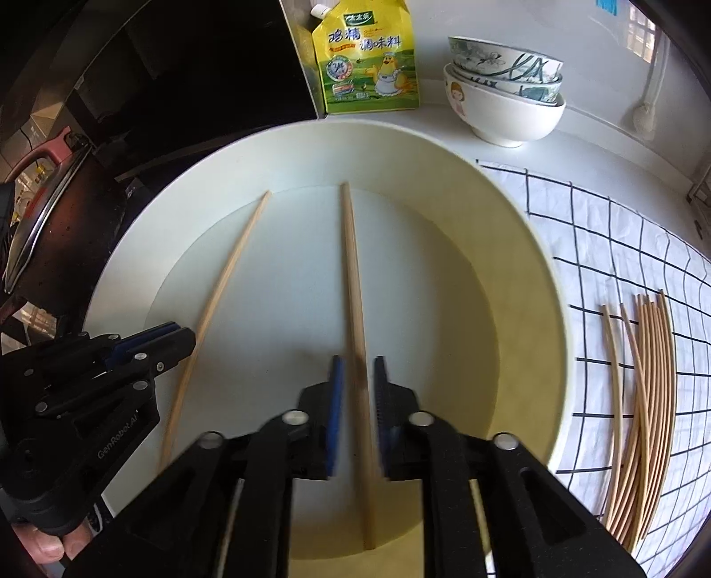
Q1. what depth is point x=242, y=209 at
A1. Point x=242, y=209 sits about 209 millimeters away.

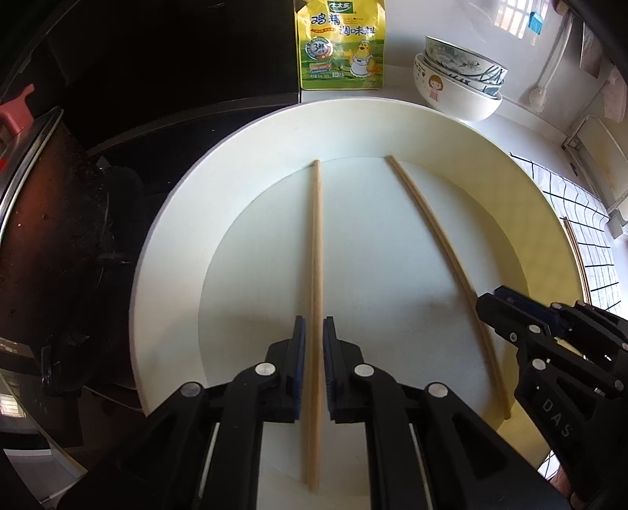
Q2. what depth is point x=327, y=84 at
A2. Point x=327, y=84 sits about 278 millimeters away.

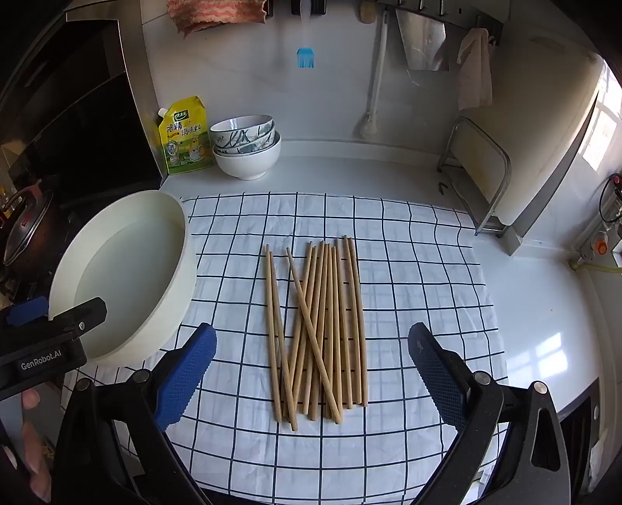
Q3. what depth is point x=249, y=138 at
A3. Point x=249, y=138 sits about 353 millimeters away.

